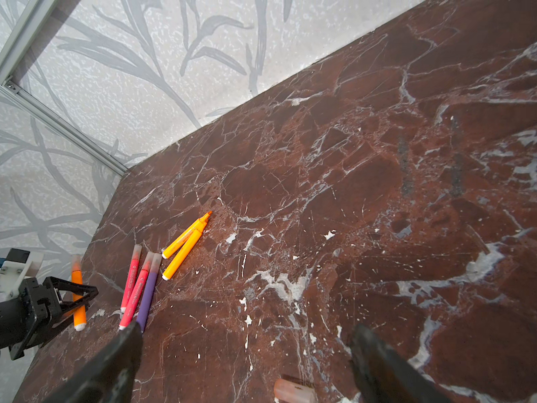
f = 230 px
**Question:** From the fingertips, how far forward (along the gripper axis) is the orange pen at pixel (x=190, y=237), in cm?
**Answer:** Roughly 29 cm ahead of the tips.

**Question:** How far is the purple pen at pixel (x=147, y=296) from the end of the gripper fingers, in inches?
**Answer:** My estimate: 14 in.

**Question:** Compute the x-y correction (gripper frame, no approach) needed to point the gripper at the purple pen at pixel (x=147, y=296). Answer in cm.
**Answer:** You'd move 16 cm to the left and 23 cm down.

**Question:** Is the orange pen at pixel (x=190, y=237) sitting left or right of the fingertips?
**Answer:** Hmm, left.

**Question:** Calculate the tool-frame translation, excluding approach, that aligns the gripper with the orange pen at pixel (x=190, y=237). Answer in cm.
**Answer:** The in-plane displacement from the gripper axis to the orange pen at pixel (x=190, y=237) amounts to 9 cm to the left and 15 cm down.

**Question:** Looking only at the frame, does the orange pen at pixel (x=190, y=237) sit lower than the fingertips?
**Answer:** No.

